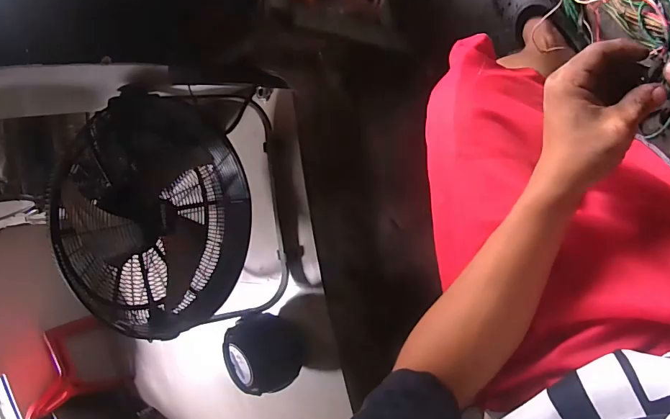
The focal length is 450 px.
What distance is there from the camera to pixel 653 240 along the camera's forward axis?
298 mm

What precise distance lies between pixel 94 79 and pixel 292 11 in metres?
0.55

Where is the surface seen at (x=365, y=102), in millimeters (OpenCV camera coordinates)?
(69, -256, 1047)

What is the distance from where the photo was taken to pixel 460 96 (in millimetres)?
410

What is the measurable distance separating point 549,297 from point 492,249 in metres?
0.07

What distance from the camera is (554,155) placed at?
287 millimetres

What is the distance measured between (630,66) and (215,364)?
1589 mm

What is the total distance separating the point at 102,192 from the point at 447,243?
0.96m

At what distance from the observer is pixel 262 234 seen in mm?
1239

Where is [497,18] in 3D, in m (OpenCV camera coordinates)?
(0.318, -0.395, 0.809)

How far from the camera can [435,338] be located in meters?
0.33

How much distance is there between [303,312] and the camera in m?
1.19

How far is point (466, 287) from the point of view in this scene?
12.91 inches

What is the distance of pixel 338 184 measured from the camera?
43.34 inches

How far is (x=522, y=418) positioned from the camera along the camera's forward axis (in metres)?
0.32

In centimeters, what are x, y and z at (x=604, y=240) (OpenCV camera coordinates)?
(21.9, 2.7, 31.8)
